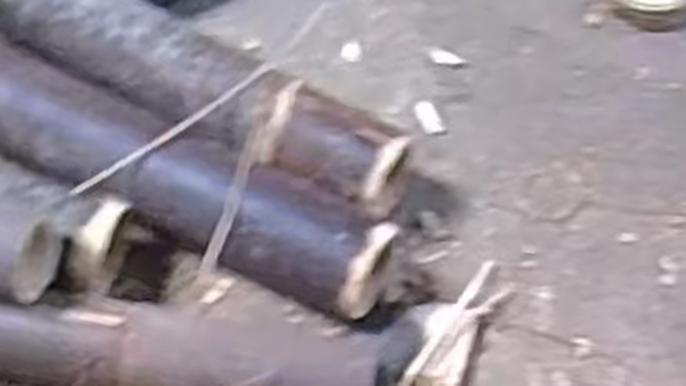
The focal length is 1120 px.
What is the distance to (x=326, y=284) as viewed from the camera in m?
0.663

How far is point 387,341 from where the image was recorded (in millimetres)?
688

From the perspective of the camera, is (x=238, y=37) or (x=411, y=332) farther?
(x=238, y=37)

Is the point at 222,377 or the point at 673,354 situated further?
the point at 673,354

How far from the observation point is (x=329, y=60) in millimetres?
835

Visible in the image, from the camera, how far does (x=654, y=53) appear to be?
2.760ft

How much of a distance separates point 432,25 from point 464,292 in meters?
0.232

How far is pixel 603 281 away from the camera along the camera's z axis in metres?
0.738

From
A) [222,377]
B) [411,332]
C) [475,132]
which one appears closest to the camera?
[222,377]

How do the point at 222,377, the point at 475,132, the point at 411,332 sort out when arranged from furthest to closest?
the point at 475,132
the point at 411,332
the point at 222,377

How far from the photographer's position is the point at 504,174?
30.81 inches

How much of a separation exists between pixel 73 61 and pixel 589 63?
375 mm

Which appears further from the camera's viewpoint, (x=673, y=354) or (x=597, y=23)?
(x=597, y=23)

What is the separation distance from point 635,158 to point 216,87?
29.8cm

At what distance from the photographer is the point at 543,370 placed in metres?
0.701

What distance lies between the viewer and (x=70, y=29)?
756mm

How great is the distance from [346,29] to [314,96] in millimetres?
136

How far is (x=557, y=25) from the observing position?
855mm

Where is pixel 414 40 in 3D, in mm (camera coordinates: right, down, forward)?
(54, -115, 841)

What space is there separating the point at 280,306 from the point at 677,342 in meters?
0.255

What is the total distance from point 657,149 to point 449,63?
16.3 centimetres

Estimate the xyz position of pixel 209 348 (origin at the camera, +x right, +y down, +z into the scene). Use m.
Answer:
(-0.074, 0.087, 0.627)

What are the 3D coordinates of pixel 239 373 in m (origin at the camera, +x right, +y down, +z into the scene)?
(-0.057, 0.100, 0.623)
